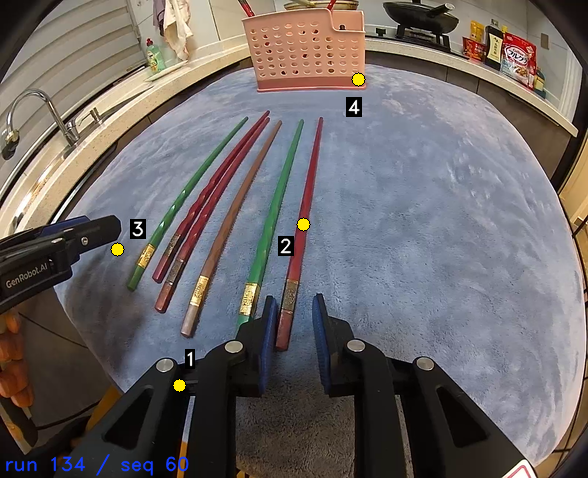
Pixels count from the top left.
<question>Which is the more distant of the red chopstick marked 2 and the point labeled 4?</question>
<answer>the point labeled 4</answer>
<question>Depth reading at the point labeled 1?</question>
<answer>6.0 cm</answer>
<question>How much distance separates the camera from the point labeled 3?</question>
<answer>16.7 cm</answer>
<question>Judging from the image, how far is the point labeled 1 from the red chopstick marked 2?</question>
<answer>12.1 cm</answer>
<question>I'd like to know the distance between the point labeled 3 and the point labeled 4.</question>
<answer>39.8 cm</answer>
